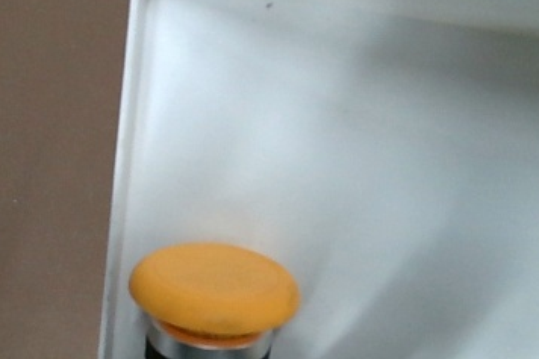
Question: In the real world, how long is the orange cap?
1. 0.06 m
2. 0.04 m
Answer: 2. 0.04 m

